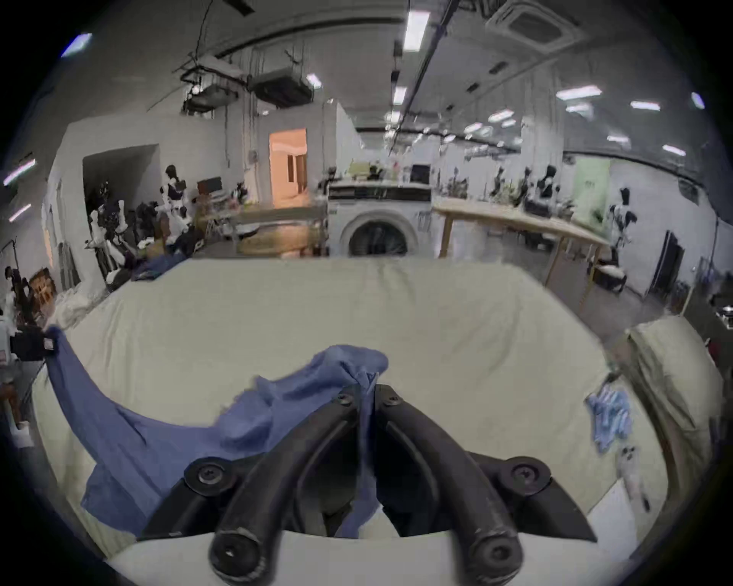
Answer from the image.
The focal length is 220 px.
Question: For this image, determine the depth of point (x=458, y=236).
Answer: 357.5 cm

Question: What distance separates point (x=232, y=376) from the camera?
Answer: 34.2 cm

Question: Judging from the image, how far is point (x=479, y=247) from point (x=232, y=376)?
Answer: 349.4 cm

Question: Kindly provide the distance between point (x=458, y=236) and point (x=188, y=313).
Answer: 391.8 cm

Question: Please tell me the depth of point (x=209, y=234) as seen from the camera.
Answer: 367.9 cm

